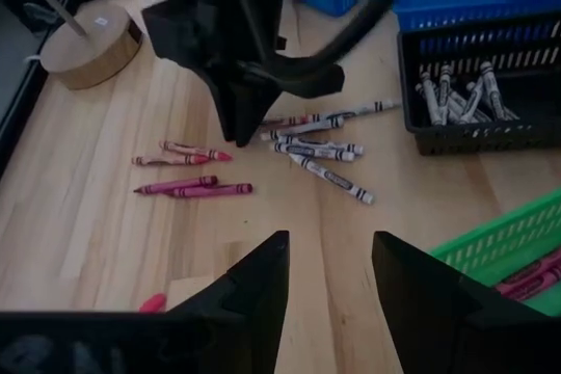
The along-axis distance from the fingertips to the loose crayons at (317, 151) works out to 205 mm.
